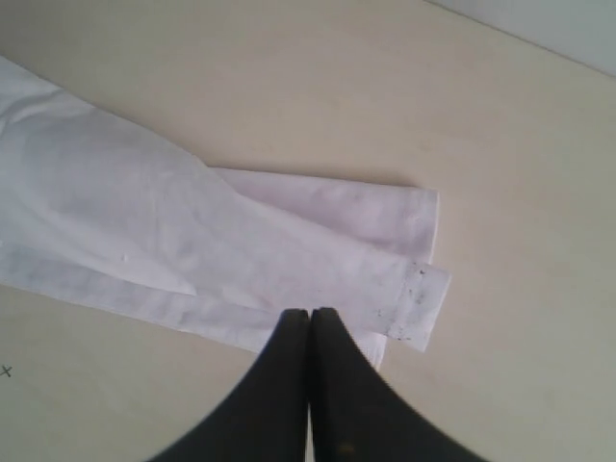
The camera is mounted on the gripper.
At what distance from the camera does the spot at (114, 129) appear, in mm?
around 356 mm
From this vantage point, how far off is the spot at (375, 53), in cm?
around 34.2 cm
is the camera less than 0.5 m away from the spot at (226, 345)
yep
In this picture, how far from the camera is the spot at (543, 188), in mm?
around 299 mm
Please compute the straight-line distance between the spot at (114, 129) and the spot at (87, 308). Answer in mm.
around 131 mm
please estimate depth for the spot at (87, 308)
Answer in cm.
around 32.7 cm
